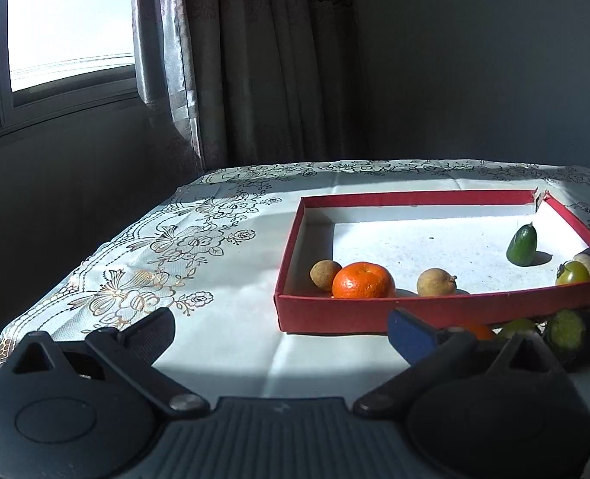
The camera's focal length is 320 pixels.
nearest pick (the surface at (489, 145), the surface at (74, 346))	surface at (74, 346)
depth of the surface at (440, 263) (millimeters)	285
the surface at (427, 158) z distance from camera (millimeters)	1257
